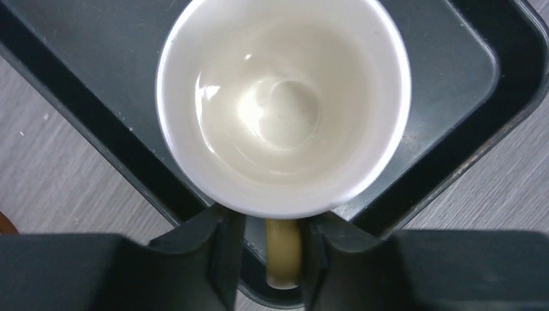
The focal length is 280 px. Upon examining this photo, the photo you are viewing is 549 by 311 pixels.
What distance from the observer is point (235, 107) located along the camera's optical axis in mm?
108

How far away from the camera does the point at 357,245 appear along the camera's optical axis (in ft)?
0.235

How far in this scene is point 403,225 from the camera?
0.174m

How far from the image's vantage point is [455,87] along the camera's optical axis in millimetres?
186

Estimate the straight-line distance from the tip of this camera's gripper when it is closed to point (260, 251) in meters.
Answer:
0.071

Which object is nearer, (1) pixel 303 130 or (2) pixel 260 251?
(1) pixel 303 130

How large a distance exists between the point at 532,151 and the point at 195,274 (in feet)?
0.774

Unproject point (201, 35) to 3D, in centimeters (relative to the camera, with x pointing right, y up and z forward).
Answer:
(-2.4, 4.0, 9.1)

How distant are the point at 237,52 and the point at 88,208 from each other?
0.175 metres

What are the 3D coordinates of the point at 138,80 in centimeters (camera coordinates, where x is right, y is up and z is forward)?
(-9.3, 5.2, 19.0)

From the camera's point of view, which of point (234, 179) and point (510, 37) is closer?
point (234, 179)

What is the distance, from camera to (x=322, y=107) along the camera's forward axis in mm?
109

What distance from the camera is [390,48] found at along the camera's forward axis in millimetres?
85

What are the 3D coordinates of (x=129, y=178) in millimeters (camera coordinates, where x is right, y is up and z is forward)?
(-90, -13, 173)

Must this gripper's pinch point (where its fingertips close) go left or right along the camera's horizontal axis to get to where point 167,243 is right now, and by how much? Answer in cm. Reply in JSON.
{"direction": "left", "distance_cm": 2.5}

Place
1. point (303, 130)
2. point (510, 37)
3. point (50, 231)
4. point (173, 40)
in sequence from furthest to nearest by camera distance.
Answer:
point (50, 231) → point (510, 37) → point (303, 130) → point (173, 40)

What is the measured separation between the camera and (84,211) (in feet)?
0.660

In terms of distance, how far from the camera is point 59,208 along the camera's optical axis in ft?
0.661

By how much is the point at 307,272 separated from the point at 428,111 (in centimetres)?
14.8

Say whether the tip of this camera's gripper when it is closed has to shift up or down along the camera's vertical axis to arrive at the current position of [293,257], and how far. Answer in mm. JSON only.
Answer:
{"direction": "down", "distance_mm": 20}

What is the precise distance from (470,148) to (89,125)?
23.7cm

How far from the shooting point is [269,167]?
4.05 inches

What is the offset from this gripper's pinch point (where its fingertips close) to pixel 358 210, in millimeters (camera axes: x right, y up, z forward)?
(62, -19, 47)

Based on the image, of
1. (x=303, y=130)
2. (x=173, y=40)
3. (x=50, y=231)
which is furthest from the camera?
(x=50, y=231)

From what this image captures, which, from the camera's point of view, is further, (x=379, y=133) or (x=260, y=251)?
(x=260, y=251)

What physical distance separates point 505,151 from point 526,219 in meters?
0.052

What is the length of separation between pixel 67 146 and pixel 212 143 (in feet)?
0.520
